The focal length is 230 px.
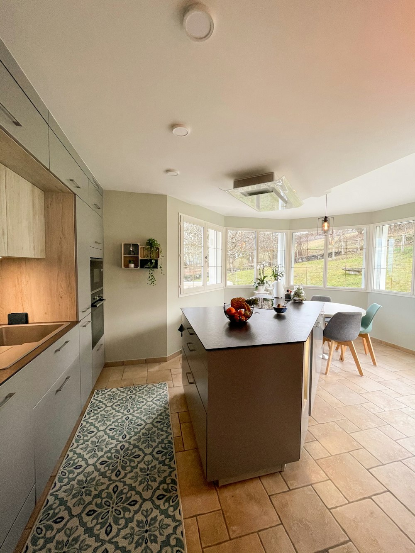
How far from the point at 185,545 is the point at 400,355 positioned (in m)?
4.20

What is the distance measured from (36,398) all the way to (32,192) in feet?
4.71

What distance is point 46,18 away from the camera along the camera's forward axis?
3.07 feet

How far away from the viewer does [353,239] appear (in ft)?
15.6

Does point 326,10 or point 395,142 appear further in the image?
point 395,142

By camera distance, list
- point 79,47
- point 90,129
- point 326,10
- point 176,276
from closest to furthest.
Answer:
point 326,10, point 79,47, point 90,129, point 176,276

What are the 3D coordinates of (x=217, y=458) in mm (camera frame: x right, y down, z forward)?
(61, 1141, 1438)

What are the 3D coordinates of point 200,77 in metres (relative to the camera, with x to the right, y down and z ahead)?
(-0.04, -1.07, 1.23)

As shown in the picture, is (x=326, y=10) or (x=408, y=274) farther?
(x=408, y=274)

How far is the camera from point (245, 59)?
112cm

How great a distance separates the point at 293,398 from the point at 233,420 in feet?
1.42

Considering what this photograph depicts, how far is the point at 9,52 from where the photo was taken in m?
1.08

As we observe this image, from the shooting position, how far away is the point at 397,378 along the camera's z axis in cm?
299

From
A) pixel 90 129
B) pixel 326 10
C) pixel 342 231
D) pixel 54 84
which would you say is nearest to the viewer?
pixel 326 10

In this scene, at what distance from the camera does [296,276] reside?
5418 millimetres

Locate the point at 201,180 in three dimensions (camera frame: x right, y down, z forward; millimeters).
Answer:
(-73, -1157, 2766)

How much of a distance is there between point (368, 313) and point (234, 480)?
121 inches

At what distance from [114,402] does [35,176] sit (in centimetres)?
219

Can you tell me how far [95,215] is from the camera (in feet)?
8.82

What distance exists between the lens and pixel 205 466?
147cm

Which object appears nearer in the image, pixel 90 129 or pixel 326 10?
pixel 326 10

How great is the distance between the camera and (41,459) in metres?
1.37

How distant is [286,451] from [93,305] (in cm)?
224
